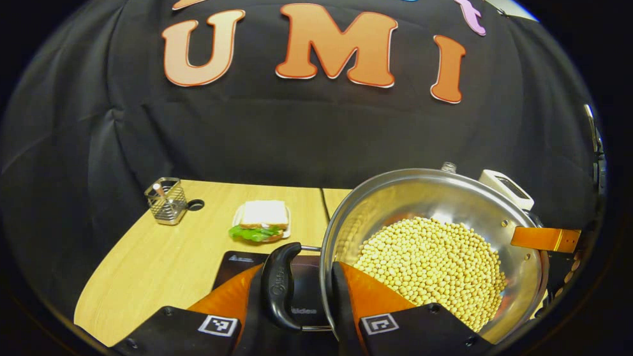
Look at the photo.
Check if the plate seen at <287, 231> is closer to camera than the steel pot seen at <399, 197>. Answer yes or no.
no

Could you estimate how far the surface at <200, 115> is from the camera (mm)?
approximately 558mm

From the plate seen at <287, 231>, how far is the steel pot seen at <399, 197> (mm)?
approximately 300mm

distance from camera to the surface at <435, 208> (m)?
approximately 0.212m

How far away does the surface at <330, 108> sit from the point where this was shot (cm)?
approximately 57.6cm

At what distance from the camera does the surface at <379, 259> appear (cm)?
approximately 17.8cm

